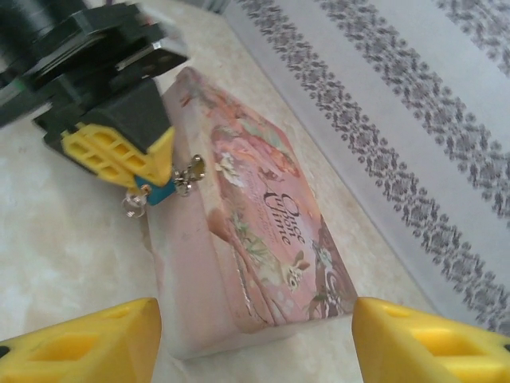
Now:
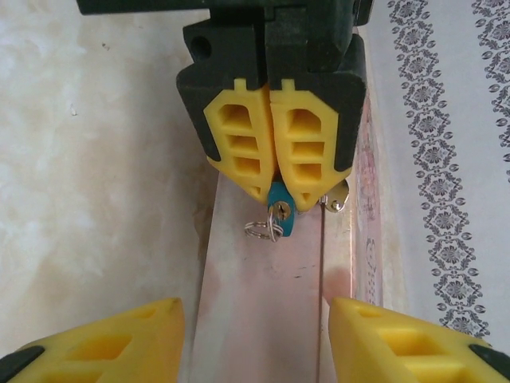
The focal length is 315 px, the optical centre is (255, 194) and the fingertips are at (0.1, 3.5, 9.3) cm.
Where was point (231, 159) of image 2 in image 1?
[101, 171]
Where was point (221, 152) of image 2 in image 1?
[93, 169]
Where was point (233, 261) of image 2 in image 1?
[166, 244]
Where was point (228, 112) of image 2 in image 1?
[76, 147]
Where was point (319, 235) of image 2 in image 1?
[200, 198]
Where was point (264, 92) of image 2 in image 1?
[76, 132]
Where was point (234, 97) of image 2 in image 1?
[69, 140]
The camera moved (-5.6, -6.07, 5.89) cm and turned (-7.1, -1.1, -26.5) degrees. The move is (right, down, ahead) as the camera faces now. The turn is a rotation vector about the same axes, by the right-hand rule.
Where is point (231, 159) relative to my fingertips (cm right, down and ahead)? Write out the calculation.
Same point in image 1: (101, 171)
Lens distortion: small
Corrected for the turn = (101, 171) rotated by (7.1, 1.1, 26.5) degrees = (140, 66)
Parallax in y = 66 - 159 = -93 px
Pixels from centre = 66 - 194 = -128 px
Depth = (focal length × move down - pixels from centre × move ahead) / parallax = (315 × (-6.07) - (-128) × 5.89) / (-93) = (-1912.05 - (-753.92)) / (-93) = -1158.13 / (-93) = 12.5 cm
Right of the camera = (x - centre x) × depth / focal length = (231 - 255) × 12.5 / 315 = -1.0 cm
Down from the camera = (y - centre y) × depth / focal length = (159 - 194) × 12.5 / 315 = -1.4 cm
Offset = (right, down, depth) - fingertips = (-1.0, -1.4, 12.5) - (0.1, 3.5, 9.3) = (-1.1, -4.9, 3.2) cm
Would the fingertips close on that exact spot? no
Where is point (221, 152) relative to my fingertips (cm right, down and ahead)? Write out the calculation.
Same point in image 1: (93, 169)
Lens distortion: small
Corrected for the turn = (93, 169) rotated by (7.1, 1.1, 26.5) degrees = (133, 60)
Parallax in y = 60 - 152 = -92 px
Pixels from centre = 60 - 194 = -134 px
Depth = (focal length × move down - pixels from centre × move ahead) / parallax = (315 × (-6.07) - (-134) × 5.89) / (-92) = (-1912.05 - (-789.26)) / (-92) = -1122.79 / (-92) = 12.2 cm
Right of the camera = (x - centre x) × depth / focal length = (221 - 255) × 12.2 / 315 = -1.3 cm
Down from the camera = (y - centre y) × depth / focal length = (152 - 194) × 12.2 / 315 = -1.6 cm
Offset = (right, down, depth) - fingertips = (-1.3, -1.6, 12.2) - (0.1, 3.5, 9.3) = (-1.4, -5.1, 2.9) cm
Would the fingertips close on that exact spot? no
